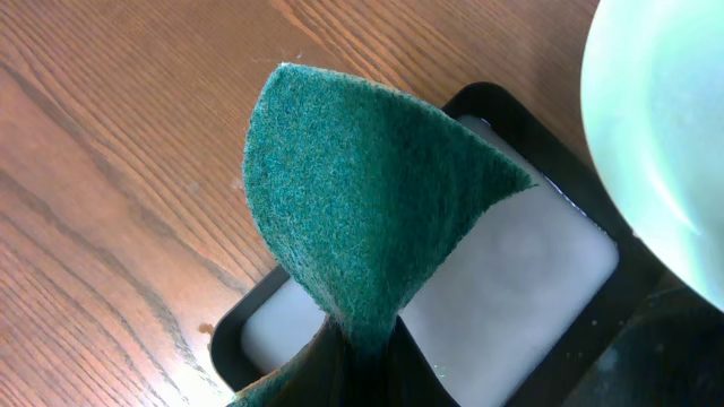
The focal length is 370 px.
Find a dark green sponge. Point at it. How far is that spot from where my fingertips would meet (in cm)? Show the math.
Where the fingertips would meet: at (361, 333), depth ≈ 9.5 cm
Dark green sponge: at (376, 180), depth ≈ 7.8 cm
Ahead = object depth - fingertip depth = 7.8 - 9.5 = -1.7 cm
Right of the fingertips ≈ 0.3 cm
Down from the fingertips ≈ -3.9 cm
Straight-line distance = √(ahead² + right² + down²) = √((-1.7)² + 0.3² + (-3.9)²) = 4.3 cm
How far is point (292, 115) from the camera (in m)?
0.082
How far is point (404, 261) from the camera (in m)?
0.079
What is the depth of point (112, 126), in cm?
28.0
